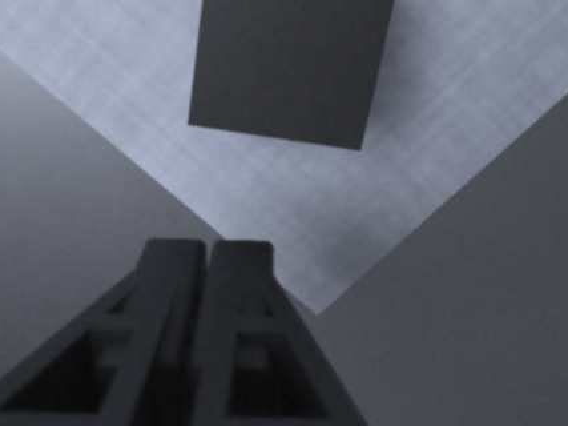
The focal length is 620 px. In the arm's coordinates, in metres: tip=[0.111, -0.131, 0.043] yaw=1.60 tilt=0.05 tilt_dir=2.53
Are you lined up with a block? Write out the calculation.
Block: pixel (289, 44)
Spot straight below the gripper: (228, 169)
Error right in the image ≈ 0.013 m
Error up in the image ≈ 0.036 m
Image right, in the arm's axes = (cos(yaw), sin(yaw)) = (cos(1.60), sin(1.60)) = (-0.029, 1.000)
Image up, in the arm's axes = (-sin(yaw), cos(yaw)) = (-1.000, -0.029)
Move = error right × image right + error up × image up = 0.013 × (-0.029, 1.000) + 0.036 × (-1.000, -0.029) = (-0.036, 0.012) m
Goal = tip + move = (0.111, -0.131) + (-0.036, 0.012) = (0.075, -0.119) m
Length of the move = √((-0.036)² + 0.012²) = 0.038 m
Lined up (within 0.02 m)? 0.038 ≥ 0.02, so no
